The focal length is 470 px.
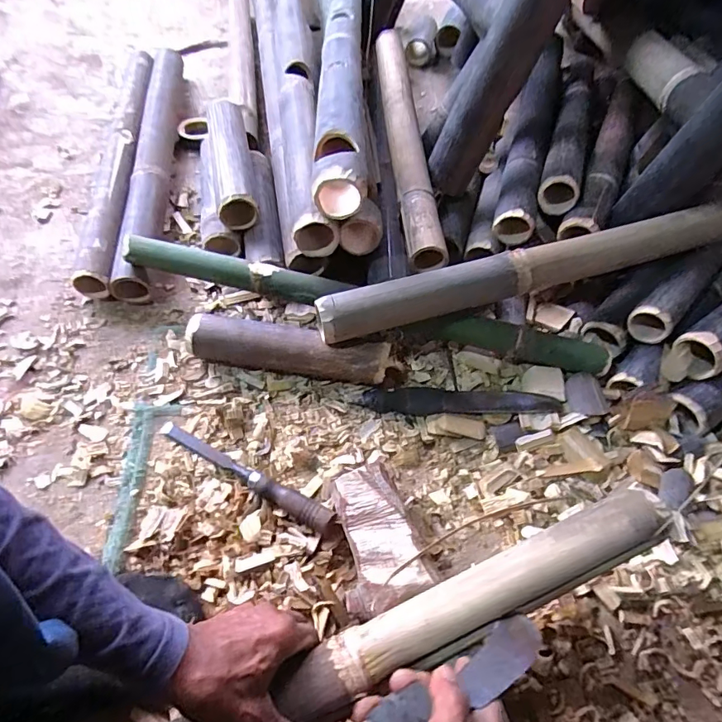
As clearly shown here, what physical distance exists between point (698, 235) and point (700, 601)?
18.17 inches

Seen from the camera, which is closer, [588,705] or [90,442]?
[588,705]

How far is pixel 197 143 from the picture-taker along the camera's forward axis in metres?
0.858

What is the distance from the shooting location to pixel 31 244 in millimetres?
732

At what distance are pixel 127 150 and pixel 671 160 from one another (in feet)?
2.742

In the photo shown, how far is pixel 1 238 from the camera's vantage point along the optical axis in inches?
28.81

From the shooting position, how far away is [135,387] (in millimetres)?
615

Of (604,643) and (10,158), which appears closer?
(604,643)

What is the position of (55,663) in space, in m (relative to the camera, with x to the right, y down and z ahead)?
(-0.190, 0.189, 0.290)

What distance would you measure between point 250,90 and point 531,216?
0.607 metres

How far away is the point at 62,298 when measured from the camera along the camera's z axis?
0.679m

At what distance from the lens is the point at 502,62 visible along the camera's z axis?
0.616 meters

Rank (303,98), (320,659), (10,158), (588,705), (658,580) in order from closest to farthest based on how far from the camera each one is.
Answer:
(320,659)
(588,705)
(658,580)
(303,98)
(10,158)

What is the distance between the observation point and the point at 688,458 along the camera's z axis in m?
0.568

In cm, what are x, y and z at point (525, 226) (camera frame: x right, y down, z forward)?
(24.0, -19.6, 68.1)

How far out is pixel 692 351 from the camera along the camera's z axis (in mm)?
589

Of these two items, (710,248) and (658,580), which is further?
(710,248)

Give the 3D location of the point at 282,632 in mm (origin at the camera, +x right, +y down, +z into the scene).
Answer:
(-64, 223, 380)

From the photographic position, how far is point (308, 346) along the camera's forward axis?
23.21 inches

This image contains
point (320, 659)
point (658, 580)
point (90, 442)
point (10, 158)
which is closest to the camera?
point (320, 659)

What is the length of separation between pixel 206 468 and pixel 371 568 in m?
0.227

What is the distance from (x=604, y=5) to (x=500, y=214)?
0.343 m

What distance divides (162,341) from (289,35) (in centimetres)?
65.8
